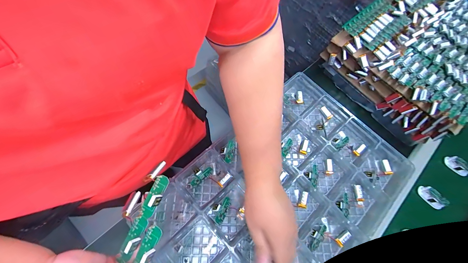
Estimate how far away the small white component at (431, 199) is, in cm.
48.0
